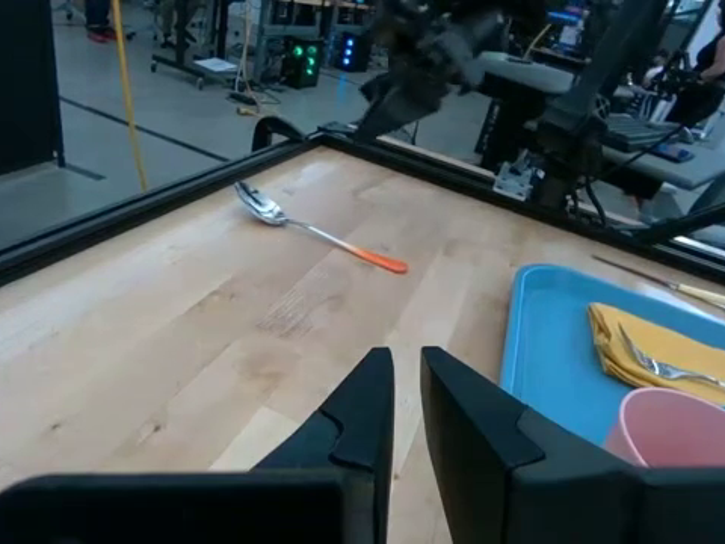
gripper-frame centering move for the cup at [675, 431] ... right 135mm, down 86mm
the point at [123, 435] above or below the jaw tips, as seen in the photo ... below
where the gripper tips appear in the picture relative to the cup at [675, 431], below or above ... above
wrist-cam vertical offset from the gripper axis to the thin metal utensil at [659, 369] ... down 164mm
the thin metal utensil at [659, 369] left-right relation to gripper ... right
